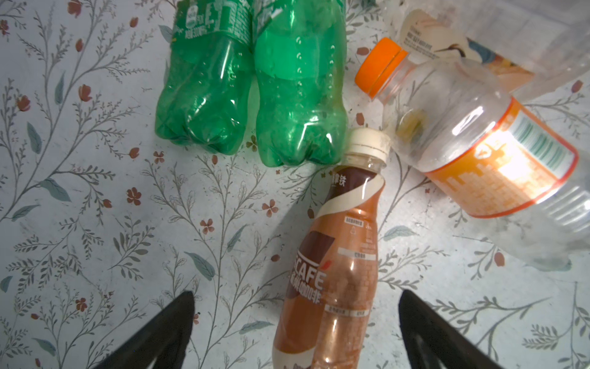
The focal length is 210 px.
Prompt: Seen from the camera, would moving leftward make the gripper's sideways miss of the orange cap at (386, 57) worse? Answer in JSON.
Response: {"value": "yes"}

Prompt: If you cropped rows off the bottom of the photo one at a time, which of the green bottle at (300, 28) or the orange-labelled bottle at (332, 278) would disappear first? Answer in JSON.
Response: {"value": "the orange-labelled bottle"}

